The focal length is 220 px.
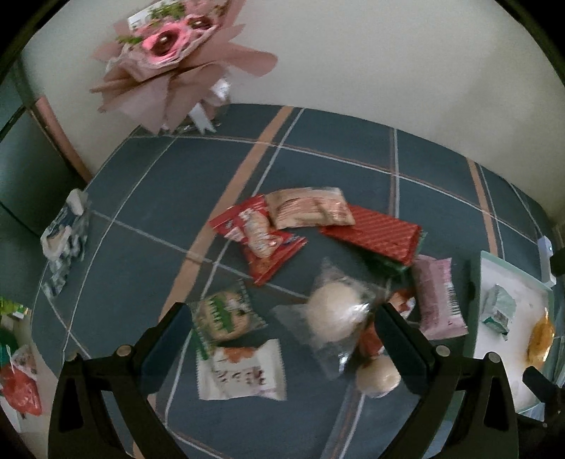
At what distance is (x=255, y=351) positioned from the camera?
0.191 m

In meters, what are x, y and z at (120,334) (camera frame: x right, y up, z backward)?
(-0.214, -0.122, -0.211)

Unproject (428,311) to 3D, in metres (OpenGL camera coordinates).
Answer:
(0.157, -0.074, -0.185)

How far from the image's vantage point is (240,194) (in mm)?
302

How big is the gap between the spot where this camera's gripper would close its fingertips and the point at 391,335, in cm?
7.0

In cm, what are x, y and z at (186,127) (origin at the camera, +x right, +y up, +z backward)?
(-20.7, 25.2, -39.4)

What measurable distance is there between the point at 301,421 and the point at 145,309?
0.740 feet

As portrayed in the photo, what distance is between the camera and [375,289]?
0.230 metres

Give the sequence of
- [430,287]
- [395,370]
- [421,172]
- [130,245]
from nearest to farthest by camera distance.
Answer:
[395,370] < [430,287] < [130,245] < [421,172]

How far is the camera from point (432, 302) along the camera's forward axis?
186mm

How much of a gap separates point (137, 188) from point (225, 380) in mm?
352

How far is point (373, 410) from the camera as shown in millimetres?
166

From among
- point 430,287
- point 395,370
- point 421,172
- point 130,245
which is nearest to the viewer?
point 395,370

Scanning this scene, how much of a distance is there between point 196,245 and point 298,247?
13.0 centimetres

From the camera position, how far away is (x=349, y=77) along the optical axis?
0.317 metres

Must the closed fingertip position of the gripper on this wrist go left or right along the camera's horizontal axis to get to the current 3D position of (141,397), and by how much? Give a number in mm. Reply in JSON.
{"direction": "left", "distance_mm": 41}

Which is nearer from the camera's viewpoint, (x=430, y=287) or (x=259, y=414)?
(x=259, y=414)

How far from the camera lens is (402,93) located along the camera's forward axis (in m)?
0.302

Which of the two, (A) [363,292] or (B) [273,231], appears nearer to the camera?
(A) [363,292]

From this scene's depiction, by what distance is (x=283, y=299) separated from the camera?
0.231m

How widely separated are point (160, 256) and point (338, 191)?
0.247m

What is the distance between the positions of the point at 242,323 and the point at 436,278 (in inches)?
8.50

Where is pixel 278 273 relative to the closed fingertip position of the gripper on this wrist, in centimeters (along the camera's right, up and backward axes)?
(-0.3, 0.0, -11.6)

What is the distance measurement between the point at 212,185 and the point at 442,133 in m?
0.476

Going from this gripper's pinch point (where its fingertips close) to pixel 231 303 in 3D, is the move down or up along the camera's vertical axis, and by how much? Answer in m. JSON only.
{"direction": "down", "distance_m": 0.026}

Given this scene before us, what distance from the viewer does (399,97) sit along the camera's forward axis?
0.311 metres

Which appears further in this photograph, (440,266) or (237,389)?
(440,266)
